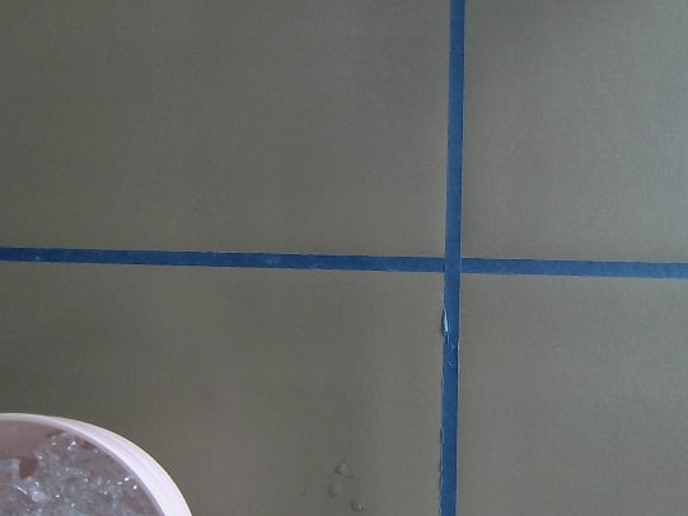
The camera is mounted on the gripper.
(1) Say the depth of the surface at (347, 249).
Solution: 39.8 cm
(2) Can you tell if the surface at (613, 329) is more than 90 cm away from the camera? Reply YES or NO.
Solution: NO
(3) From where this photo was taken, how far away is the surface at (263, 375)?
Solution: 39.4 cm
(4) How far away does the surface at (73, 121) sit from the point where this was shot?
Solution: 42.9 cm
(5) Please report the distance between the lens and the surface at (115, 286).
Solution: 41.2 cm
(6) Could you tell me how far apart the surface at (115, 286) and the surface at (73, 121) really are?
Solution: 12.6 cm
